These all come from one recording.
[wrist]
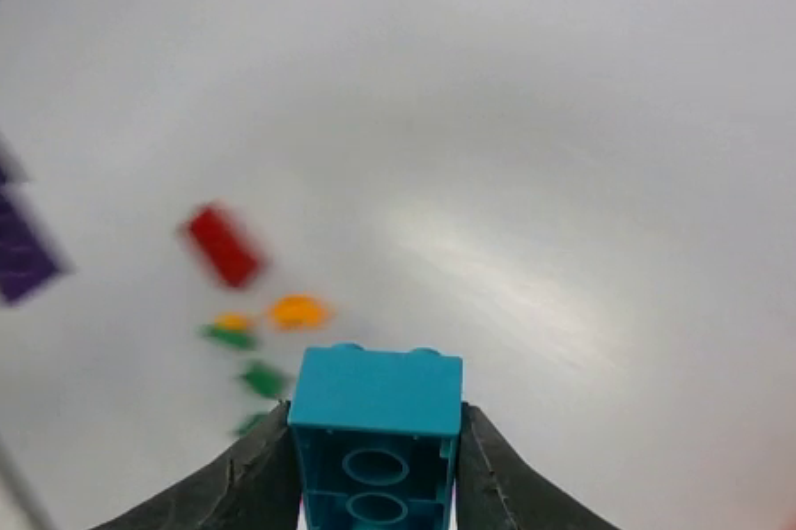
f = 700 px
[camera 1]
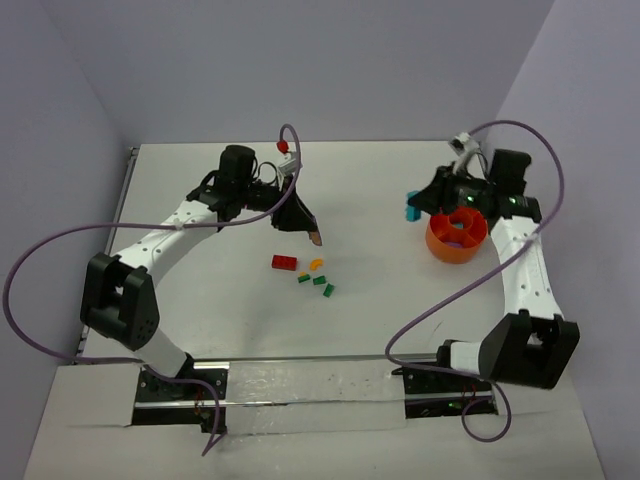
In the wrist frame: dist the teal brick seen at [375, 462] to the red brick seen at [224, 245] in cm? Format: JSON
{"result_cm": 41.6}

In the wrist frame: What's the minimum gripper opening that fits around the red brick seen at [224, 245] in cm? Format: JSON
{"result_cm": 3.6}

